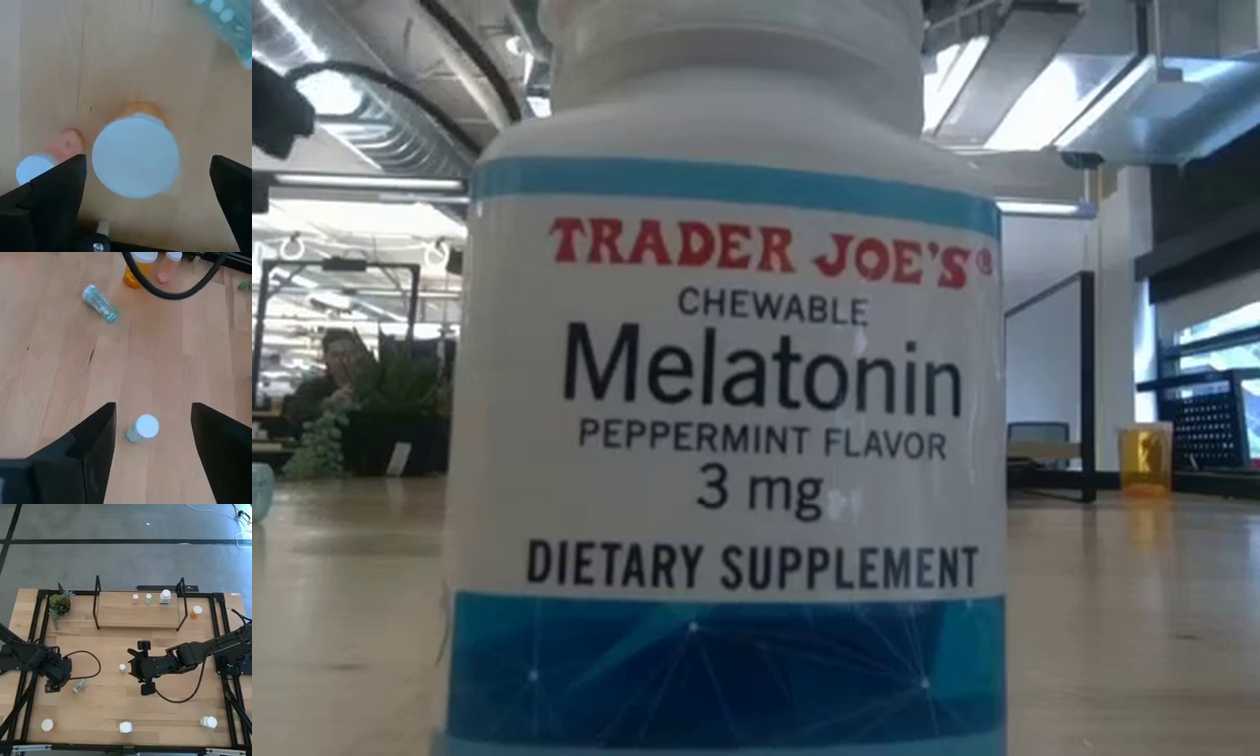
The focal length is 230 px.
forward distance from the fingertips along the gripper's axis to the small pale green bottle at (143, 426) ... 12 centimetres
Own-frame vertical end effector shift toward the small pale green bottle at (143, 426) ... down
